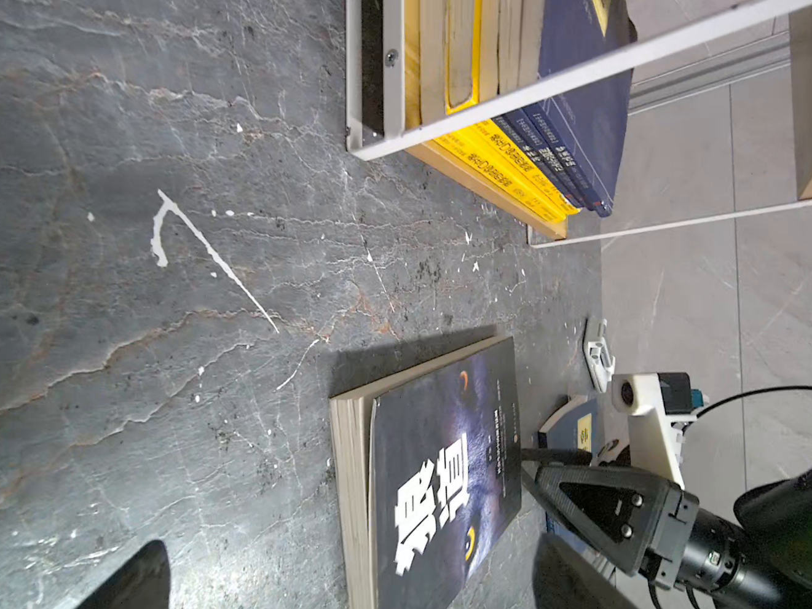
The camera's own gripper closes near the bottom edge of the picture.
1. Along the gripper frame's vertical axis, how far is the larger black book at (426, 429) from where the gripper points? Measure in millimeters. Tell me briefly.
Shift 66 millimeters down.
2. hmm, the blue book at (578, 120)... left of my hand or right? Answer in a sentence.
Relative to the end effector, the blue book at (578, 120) falls on the right.
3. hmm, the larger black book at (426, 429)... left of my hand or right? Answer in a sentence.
Relative to the end effector, the larger black book at (426, 429) falls on the right.
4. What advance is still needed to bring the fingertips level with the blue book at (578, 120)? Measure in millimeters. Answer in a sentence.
Along where the gripper points, the separation between its tips and the blue book at (578, 120) is 204 millimeters.
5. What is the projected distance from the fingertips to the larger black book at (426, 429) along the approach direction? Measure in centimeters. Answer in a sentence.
The along-axis distance from the fingertips to the larger black book at (426, 429) works out to 12.7 centimeters.
